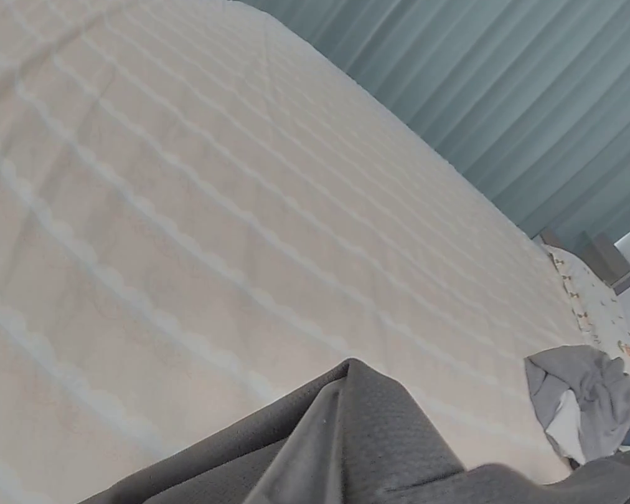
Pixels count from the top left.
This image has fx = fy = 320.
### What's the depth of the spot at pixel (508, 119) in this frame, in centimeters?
about 121.4 cm

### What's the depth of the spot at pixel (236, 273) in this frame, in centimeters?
about 30.7 cm

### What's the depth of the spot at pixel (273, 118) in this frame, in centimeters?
about 53.5 cm

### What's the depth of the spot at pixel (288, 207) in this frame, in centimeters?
about 41.1 cm

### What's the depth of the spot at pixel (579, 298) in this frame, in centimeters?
about 91.0 cm

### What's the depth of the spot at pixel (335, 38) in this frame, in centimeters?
about 130.0 cm

